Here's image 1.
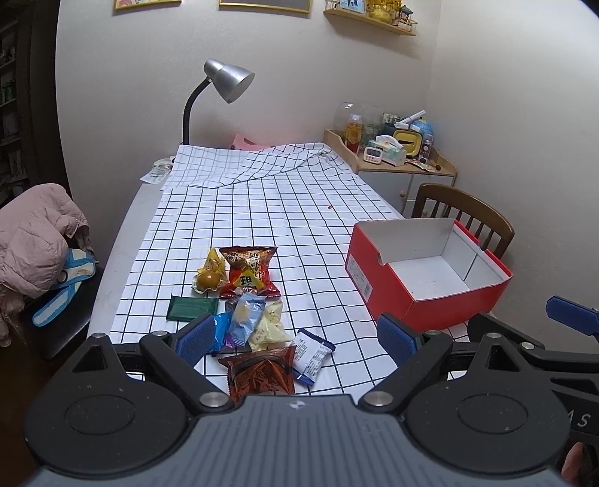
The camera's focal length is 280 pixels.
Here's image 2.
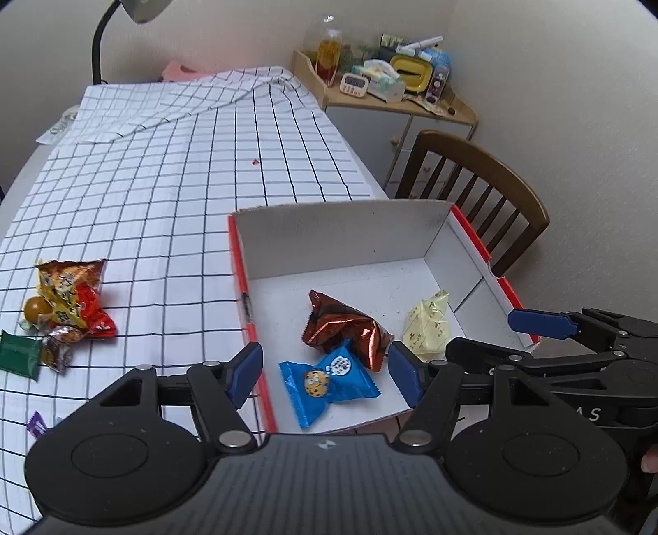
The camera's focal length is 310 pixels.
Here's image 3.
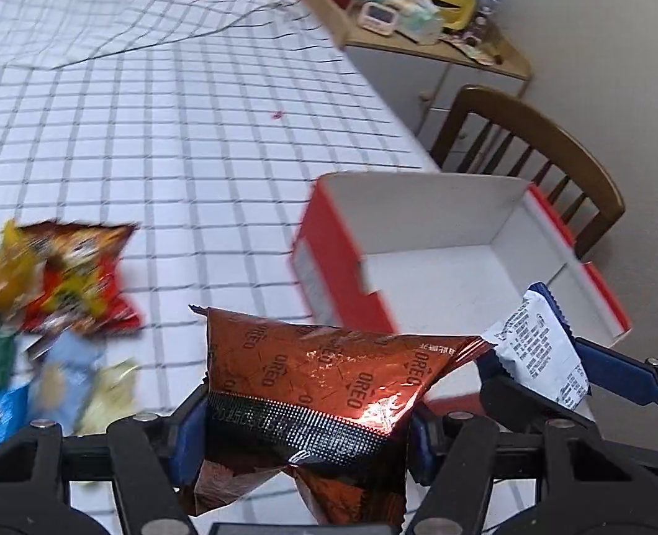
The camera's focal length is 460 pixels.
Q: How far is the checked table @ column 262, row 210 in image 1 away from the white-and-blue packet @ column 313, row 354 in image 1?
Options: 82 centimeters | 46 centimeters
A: 46 centimeters
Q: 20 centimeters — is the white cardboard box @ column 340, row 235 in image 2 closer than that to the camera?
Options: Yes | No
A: No
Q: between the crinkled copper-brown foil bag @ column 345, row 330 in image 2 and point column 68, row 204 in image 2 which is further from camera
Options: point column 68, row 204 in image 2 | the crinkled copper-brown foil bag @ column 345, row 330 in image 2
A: point column 68, row 204 in image 2
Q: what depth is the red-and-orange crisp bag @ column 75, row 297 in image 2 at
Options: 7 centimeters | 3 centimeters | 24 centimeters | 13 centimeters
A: 24 centimeters
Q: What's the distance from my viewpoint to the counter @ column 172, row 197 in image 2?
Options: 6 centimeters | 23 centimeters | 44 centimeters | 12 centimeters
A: 44 centimeters
